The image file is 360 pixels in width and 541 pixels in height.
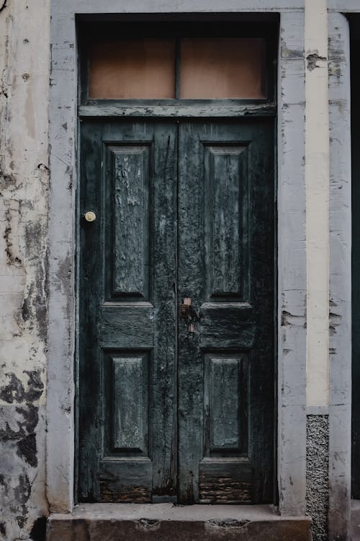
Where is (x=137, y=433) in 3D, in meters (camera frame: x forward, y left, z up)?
(3.88, 0.27, -1.05)

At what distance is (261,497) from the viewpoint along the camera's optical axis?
3854 mm

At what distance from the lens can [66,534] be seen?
11.8 feet

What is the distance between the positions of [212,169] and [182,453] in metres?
1.84

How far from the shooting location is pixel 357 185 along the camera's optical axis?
4.23m

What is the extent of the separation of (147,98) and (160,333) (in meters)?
1.53

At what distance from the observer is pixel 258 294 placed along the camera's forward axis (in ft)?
12.7

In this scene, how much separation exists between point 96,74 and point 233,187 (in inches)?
46.0

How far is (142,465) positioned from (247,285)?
4.40 ft

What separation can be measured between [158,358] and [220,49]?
2.06 metres

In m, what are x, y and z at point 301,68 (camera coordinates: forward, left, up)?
(3.70, -0.75, 1.24)

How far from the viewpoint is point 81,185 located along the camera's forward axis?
3900 mm

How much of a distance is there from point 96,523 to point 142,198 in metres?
2.03

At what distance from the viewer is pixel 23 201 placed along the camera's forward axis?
3734mm

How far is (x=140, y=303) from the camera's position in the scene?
153 inches

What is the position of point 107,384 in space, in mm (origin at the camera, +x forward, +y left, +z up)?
(3893, 469, -735)

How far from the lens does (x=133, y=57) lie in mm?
3951

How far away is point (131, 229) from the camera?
3.90 metres
